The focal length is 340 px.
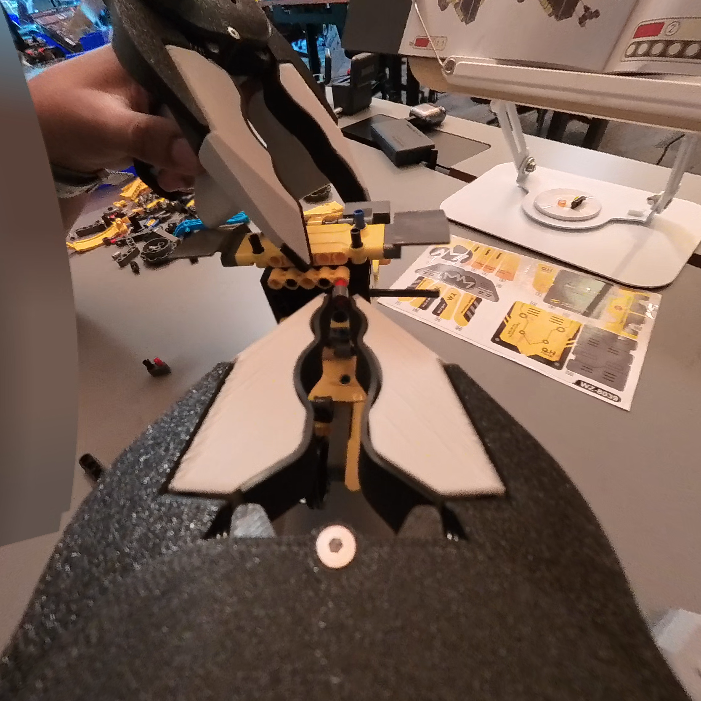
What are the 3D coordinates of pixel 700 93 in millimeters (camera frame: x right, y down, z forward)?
(189, -140, 180)

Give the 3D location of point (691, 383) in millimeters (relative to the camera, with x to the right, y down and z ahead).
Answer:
(225, 21, 231)

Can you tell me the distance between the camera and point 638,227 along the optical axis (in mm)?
332

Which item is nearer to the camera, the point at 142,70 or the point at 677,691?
the point at 677,691

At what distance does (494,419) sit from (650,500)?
0.181 metres

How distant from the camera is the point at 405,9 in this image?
29.5cm

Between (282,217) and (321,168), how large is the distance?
0.069 metres

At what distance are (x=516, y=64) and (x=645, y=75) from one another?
0.084m

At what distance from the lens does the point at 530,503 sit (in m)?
0.064

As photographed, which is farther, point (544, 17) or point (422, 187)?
point (422, 187)

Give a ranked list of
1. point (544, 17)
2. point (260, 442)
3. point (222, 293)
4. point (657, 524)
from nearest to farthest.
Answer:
point (260, 442)
point (657, 524)
point (544, 17)
point (222, 293)

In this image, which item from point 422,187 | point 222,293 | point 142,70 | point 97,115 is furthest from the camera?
point 422,187

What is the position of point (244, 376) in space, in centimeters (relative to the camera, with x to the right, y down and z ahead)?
(-2.9, 0.7, 9.1)

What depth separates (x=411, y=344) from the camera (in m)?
0.104

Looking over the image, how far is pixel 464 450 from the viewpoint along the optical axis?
0.073 meters

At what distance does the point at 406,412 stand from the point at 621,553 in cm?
17.7

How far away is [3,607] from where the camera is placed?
0.599ft

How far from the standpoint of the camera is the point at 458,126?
0.546m

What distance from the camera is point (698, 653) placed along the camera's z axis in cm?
13.1

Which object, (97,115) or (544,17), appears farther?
(544,17)

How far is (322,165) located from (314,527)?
8.09 inches

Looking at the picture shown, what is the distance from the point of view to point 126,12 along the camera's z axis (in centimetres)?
11.8

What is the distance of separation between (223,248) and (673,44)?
0.890ft
